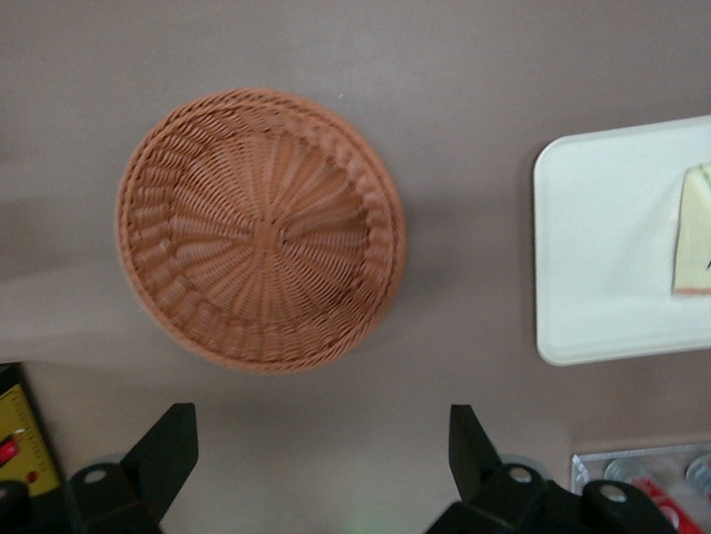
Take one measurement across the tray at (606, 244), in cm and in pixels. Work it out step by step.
Actual span ≈ 26.7 cm
Edges: (622, 129), (622, 357)
Span in pixels = 357 − 129 = 228 px
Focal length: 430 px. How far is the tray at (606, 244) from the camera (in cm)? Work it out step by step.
Depth = focal length × actual span ÷ span in pixels = 430 × 26.7 ÷ 228 = 50.4 cm
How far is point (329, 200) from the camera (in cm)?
45.9
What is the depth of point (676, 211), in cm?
47.1
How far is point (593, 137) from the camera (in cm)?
44.8
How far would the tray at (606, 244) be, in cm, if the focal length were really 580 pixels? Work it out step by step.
Depth = focal length × actual span ÷ span in pixels = 580 × 26.7 ÷ 228 = 67.9 cm
